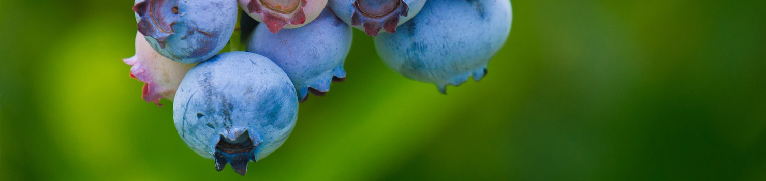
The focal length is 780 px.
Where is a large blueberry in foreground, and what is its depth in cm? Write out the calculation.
Pixel: (236, 108)
Edge pixels: (175, 122), (296, 96)
Span in the image = sqrt((296 - 175)**2 + (122 - 96)**2) = 124 px
True span ~ 1.5 cm
Depth = focal length * true span / span in the image = 780 * 1.5 / 124 = 9.4 cm
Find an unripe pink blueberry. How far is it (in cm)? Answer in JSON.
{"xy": [156, 72], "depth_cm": 10.2}
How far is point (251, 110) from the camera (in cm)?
9.1
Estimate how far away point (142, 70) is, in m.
0.10
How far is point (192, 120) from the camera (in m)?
0.09
